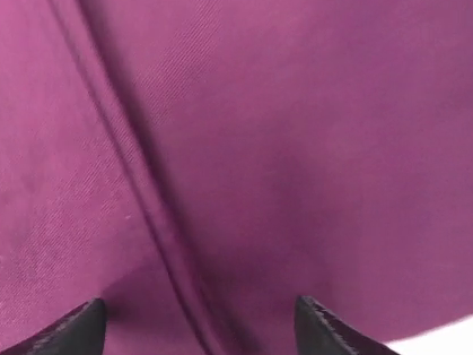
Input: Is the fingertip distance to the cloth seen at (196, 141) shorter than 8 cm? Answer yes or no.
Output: Yes
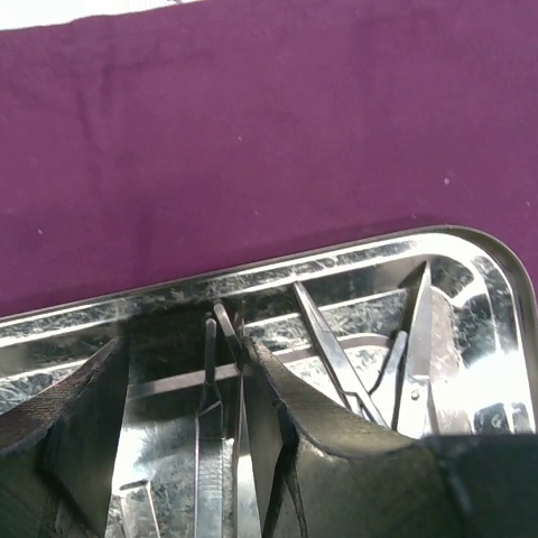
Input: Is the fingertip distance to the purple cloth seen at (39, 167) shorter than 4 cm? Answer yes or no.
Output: No
